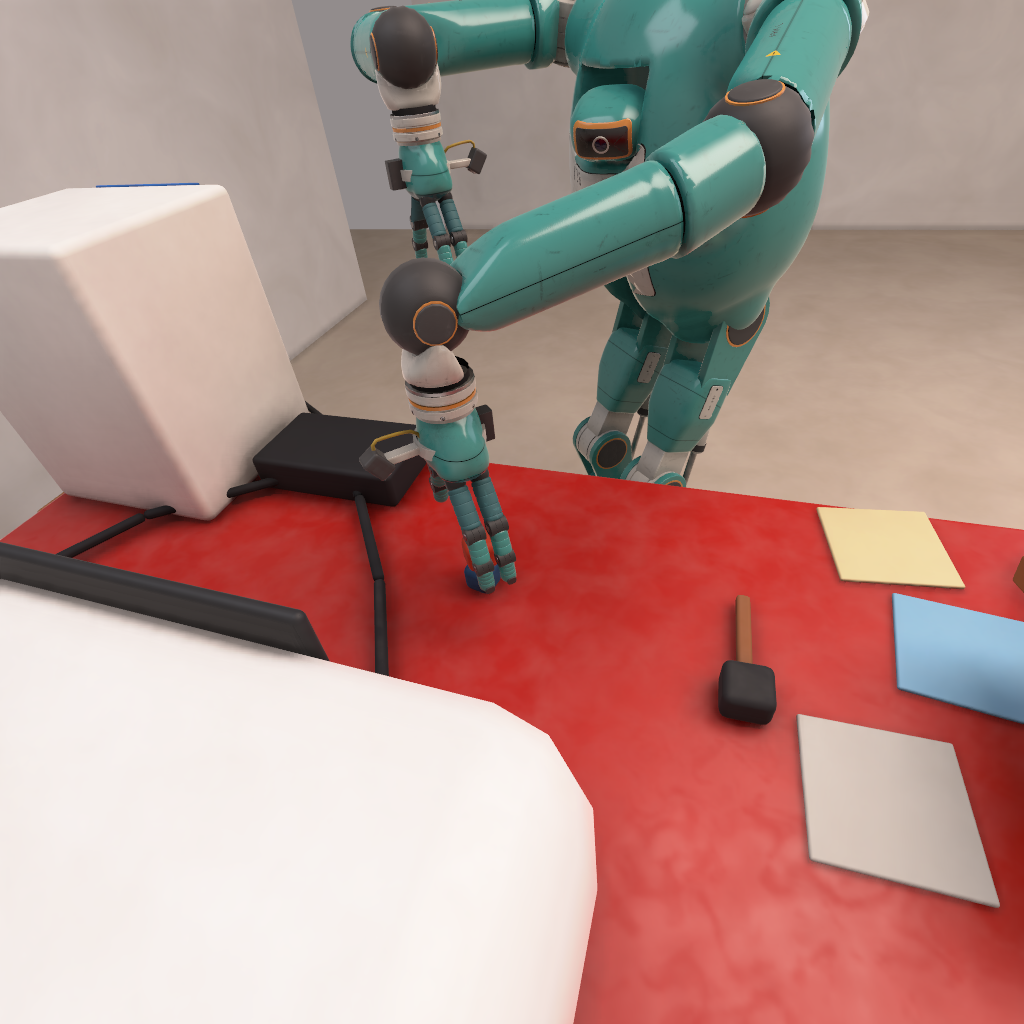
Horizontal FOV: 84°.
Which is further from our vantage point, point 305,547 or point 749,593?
point 305,547

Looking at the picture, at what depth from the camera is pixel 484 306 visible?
0.42m

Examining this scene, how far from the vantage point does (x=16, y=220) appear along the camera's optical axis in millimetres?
653

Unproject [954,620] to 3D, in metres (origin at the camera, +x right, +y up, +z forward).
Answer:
(0.437, -0.107, 0.561)

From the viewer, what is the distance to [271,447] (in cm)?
81.2

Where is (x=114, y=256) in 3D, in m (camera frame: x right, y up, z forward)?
(-0.419, 0.270, 0.600)

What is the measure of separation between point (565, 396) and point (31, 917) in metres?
2.24

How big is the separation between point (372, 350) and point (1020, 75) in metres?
3.65

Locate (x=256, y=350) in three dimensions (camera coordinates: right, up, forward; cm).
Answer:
(-36.3, 23.0, 80.8)

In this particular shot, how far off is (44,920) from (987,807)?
24.29 inches

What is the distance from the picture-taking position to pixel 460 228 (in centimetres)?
71.3

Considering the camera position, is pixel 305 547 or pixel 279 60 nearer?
pixel 305 547

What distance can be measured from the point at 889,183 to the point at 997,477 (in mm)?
2581

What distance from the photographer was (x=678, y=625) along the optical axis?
590 millimetres

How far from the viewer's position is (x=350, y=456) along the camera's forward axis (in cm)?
77.8

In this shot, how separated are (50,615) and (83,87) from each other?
217.9 centimetres

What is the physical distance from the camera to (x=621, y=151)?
79.2 cm

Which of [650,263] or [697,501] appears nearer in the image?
[650,263]

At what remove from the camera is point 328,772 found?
31.9cm

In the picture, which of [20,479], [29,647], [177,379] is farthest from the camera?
[20,479]

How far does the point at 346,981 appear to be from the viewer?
0.25 meters

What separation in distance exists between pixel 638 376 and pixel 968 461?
1374 millimetres

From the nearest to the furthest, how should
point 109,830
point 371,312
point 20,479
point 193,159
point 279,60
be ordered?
point 109,830, point 20,479, point 193,159, point 279,60, point 371,312
